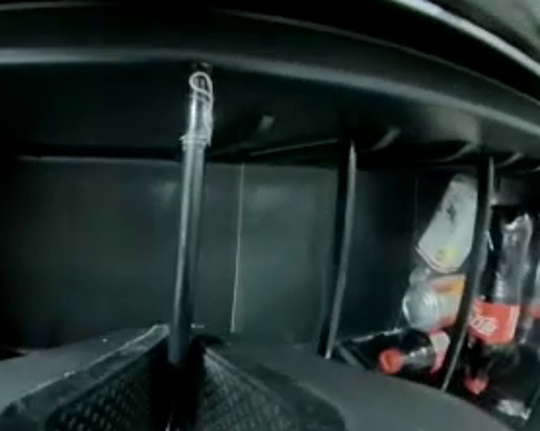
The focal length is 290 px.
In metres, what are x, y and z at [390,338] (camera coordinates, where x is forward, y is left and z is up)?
(0.505, -0.211, -0.208)

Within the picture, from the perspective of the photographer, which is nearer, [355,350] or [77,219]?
[77,219]

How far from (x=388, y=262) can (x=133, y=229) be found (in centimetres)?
38.3

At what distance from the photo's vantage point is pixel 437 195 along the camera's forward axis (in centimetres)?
41.8

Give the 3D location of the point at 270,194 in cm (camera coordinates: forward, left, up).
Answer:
(38.6, 0.0, 2.7)

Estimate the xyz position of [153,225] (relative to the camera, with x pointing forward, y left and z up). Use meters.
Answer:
(0.340, 0.140, -0.014)

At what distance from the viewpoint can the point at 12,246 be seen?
27.9 cm

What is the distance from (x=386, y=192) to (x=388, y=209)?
1.05 inches

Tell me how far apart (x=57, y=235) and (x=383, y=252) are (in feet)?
1.518

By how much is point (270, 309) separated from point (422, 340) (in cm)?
20.3

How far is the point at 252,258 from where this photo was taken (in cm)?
39.2

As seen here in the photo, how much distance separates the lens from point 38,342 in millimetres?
308

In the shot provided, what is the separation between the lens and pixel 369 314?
0.488m

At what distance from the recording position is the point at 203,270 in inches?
14.60

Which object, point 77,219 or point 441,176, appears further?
point 441,176

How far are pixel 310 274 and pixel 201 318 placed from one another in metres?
0.162

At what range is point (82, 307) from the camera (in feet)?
1.065

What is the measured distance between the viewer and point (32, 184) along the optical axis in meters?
0.276

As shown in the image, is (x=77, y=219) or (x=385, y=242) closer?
(x=77, y=219)

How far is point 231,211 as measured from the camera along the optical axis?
1.217 feet

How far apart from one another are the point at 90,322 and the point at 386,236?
44.1 centimetres
